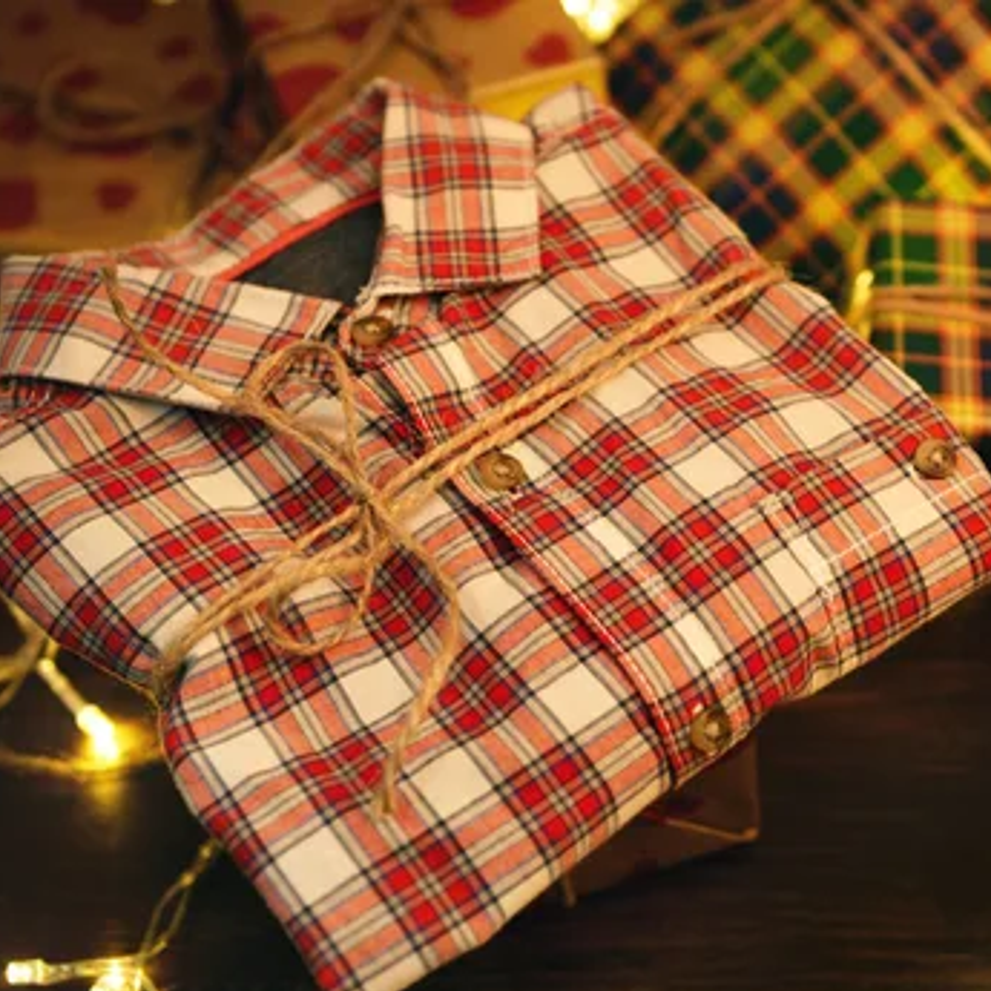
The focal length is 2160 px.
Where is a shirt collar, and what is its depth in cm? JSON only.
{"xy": [274, 208], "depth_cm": 70.8}
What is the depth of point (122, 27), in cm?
89.3
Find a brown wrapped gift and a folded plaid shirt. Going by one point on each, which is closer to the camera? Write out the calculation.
Brown wrapped gift: at (679, 825), depth ≈ 73.2 cm
Folded plaid shirt: at (535, 541), depth ≈ 64.1 cm
Compare the depths: 64.1 < 73.2
Closer: folded plaid shirt
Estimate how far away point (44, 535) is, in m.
0.637
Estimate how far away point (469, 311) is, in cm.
68.5
